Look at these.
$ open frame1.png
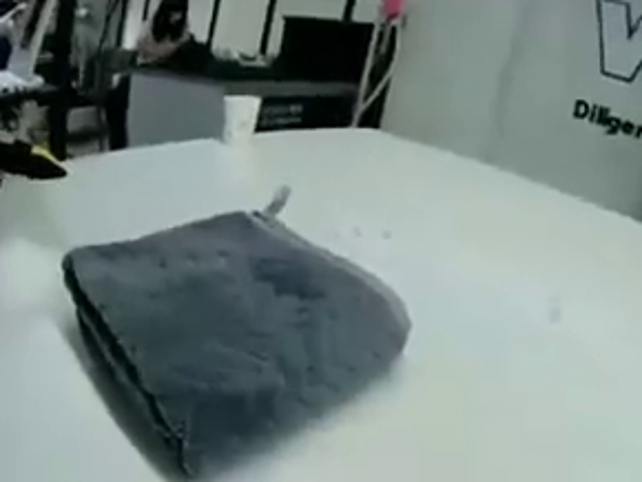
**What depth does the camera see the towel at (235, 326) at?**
0.9 feet

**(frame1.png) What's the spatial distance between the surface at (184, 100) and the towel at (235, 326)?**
8.1 feet

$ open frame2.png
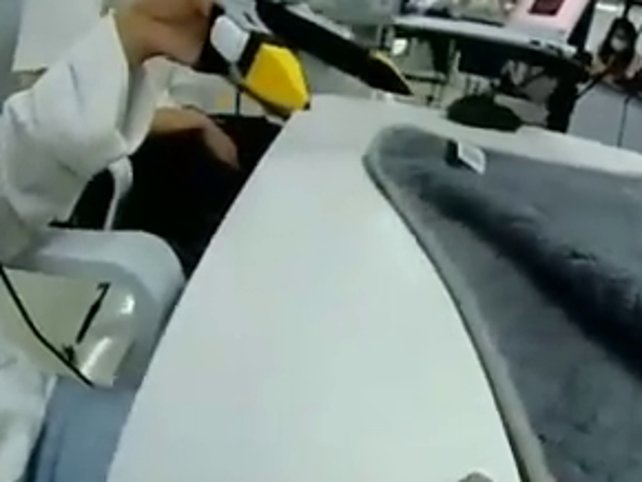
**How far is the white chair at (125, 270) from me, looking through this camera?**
1.3 feet

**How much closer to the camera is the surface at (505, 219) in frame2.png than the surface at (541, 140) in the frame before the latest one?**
7.1 feet

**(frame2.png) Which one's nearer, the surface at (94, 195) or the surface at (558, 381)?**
the surface at (558, 381)

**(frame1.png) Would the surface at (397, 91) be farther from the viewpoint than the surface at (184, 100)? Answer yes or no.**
yes

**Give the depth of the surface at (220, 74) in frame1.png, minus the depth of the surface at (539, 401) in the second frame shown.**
7.4 feet

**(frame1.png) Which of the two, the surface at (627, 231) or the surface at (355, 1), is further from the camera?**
the surface at (355, 1)

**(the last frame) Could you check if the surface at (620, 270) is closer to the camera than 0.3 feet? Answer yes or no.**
no

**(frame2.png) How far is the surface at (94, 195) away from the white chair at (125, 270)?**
1.1 feet

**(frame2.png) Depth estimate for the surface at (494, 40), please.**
2.0 feet

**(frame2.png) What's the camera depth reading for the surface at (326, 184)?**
1.1 feet

